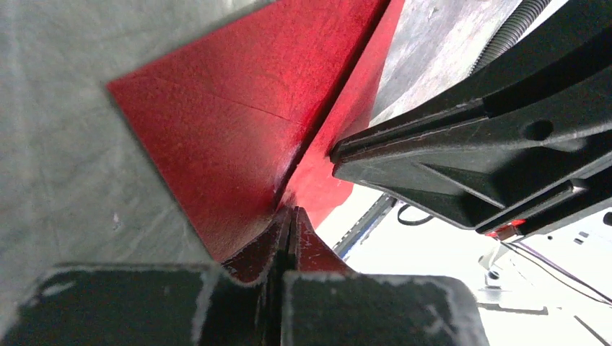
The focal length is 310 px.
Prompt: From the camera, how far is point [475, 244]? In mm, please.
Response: Approximately 885 millimetres.

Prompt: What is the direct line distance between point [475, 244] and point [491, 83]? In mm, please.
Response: About 892 millimetres, straight-line.

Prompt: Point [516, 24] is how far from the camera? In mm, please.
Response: Close to 340 millimetres.

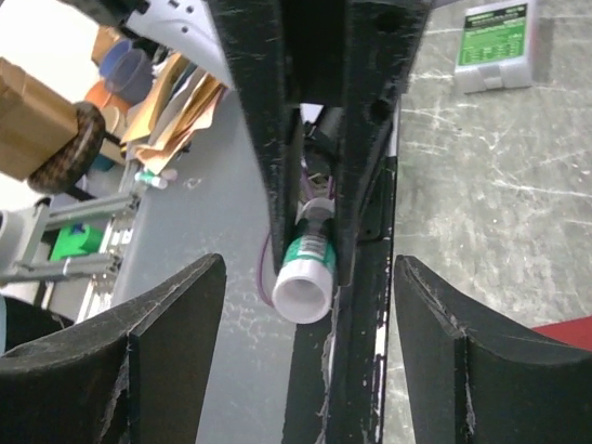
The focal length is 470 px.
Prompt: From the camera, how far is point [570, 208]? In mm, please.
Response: Approximately 456 millimetres.

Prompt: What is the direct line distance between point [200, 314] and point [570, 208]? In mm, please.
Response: About 449 millimetres, straight-line.

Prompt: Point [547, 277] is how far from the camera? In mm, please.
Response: Close to 444 millimetres.

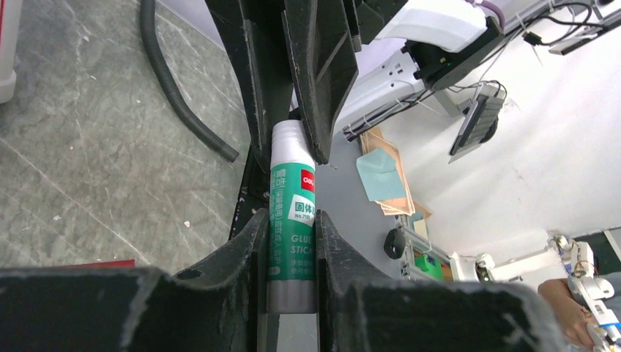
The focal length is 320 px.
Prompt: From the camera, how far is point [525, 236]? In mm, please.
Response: Approximately 2052 millimetres.

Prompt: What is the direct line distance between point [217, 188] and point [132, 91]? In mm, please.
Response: About 209 millimetres, straight-line.

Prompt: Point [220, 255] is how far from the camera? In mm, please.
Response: Close to 89 millimetres.

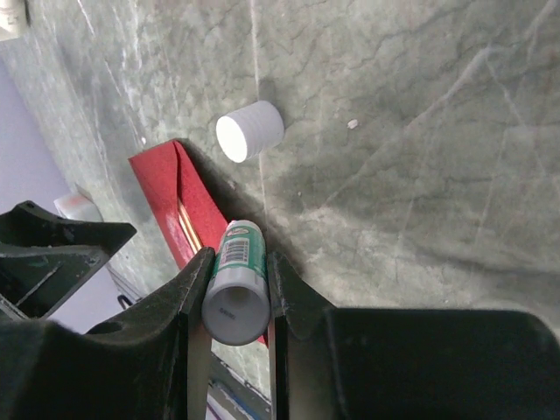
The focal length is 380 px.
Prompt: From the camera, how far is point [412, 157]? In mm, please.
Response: Approximately 118 millimetres.

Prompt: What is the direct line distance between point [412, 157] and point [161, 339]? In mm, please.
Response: About 90 millimetres, straight-line.

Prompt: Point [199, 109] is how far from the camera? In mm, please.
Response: Close to 201 millimetres.

